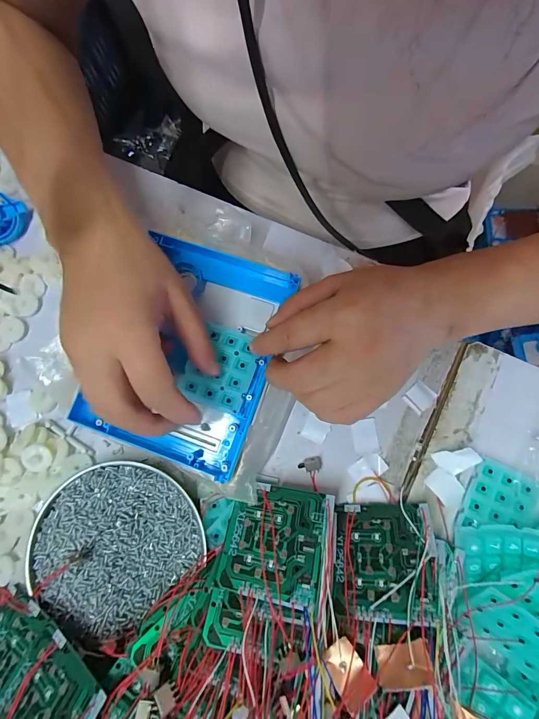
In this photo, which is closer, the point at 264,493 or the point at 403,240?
the point at 264,493

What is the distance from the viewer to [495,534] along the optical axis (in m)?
0.237

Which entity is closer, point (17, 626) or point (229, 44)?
point (229, 44)

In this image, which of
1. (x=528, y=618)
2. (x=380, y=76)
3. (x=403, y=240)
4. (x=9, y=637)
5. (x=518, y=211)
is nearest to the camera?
(x=380, y=76)

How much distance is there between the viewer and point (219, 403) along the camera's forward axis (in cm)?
24.7

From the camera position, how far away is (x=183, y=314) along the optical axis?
0.700 ft

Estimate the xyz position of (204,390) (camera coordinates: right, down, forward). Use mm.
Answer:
(-48, 23, 248)

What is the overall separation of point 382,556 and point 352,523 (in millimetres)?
29

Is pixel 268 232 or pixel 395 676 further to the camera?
pixel 268 232

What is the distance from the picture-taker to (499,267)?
21.5 cm

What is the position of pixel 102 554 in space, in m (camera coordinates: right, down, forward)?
(-0.126, 0.147, 0.251)

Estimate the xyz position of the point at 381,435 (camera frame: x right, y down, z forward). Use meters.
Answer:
(0.094, 0.064, 0.279)

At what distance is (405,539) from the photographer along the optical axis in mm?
236

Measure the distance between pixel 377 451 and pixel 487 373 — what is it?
0.360 feet

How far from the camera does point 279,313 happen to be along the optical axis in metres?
0.235

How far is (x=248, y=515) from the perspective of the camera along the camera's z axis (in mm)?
249

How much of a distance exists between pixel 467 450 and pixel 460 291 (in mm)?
120

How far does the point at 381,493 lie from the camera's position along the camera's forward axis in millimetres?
267

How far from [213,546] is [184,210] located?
0.979 feet

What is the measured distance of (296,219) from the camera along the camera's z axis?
0.332 metres

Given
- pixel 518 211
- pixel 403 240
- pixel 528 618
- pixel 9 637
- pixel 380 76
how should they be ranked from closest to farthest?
pixel 380 76 < pixel 528 618 < pixel 9 637 < pixel 403 240 < pixel 518 211

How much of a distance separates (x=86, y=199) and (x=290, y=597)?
0.918 feet

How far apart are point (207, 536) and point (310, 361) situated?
15.9cm
